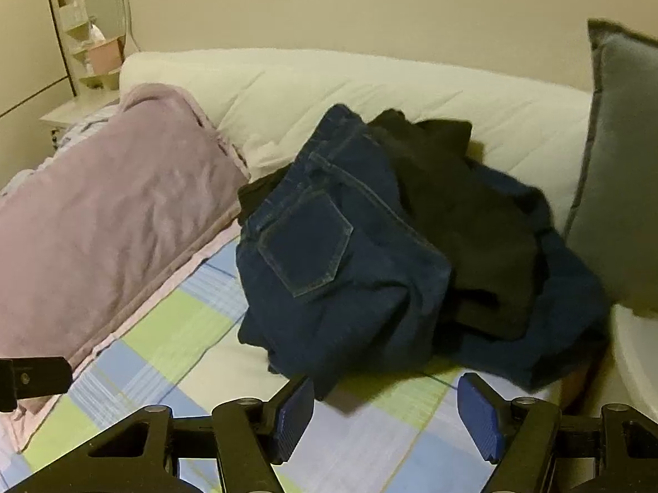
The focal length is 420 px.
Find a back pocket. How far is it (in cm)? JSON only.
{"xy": [303, 247], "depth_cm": 52.3}
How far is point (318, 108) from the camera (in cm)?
70.9
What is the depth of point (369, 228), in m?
0.50
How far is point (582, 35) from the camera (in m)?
0.52
